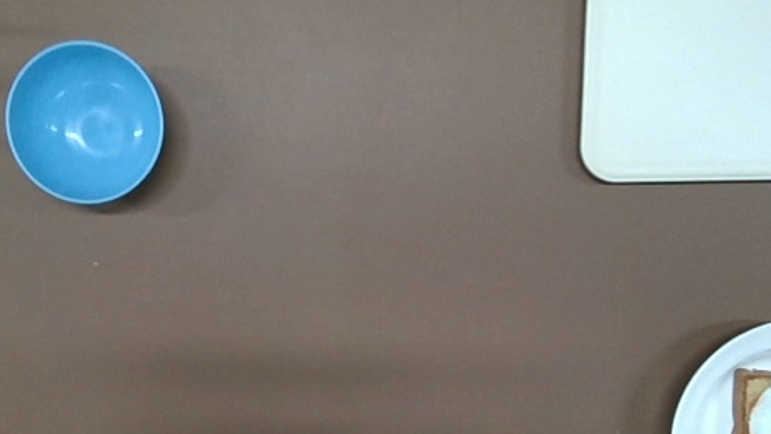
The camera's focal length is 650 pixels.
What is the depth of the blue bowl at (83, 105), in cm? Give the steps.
Actual size ≈ 13.7 cm
Edge pixels: (84, 41), (84, 204)
Size in the image = 204 - 41 = 163 px
Depth = focal length * actual size / size in the image = 650 * 13.7 / 163 = 54.6 cm
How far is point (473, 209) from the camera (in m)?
0.609
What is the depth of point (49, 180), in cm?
57.0
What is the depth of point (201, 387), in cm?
63.9
